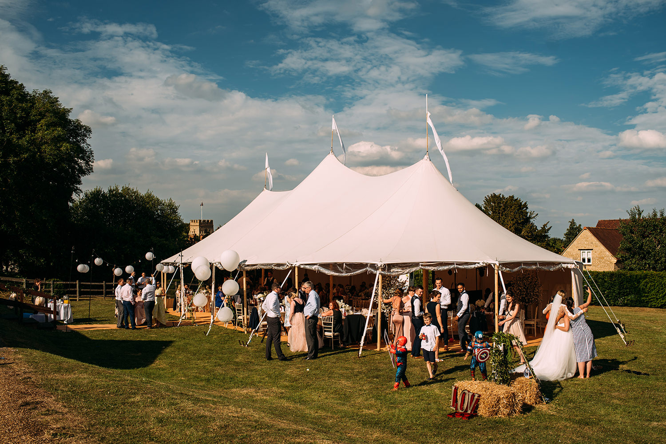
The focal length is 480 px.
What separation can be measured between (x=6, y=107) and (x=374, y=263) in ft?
65.3

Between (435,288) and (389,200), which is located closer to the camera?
(435,288)

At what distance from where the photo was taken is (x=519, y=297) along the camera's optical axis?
44.6 feet

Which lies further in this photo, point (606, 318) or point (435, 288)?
point (606, 318)

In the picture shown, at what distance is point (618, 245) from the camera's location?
33.4 metres

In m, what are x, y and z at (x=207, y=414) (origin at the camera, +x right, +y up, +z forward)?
(-1.44, -2.20, 5.53)

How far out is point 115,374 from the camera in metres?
7.17

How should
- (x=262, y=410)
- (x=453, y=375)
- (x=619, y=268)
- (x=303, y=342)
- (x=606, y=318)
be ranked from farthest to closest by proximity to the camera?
1. (x=619, y=268)
2. (x=606, y=318)
3. (x=303, y=342)
4. (x=453, y=375)
5. (x=262, y=410)

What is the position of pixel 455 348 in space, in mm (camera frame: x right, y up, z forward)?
(2744, -2838, 10805)

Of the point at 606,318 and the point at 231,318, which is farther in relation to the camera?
the point at 606,318

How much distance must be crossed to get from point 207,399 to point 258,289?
8602 mm

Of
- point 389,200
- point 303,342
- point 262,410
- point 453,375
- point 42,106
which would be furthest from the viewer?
point 42,106

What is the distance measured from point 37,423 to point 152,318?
10113 millimetres

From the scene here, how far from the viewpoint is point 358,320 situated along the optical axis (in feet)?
36.7

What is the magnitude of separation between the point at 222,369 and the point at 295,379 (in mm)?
1678

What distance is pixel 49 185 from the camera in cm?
2280

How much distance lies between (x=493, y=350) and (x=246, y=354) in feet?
19.4

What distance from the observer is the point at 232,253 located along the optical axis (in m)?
12.6

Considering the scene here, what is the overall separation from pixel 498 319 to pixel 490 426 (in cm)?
480

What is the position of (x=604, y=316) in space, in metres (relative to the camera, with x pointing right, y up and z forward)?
(10.14, -3.53, 18.06)

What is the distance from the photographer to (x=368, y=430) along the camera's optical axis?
5.77m

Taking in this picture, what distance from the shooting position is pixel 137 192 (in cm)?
3781

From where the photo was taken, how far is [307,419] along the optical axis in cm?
614
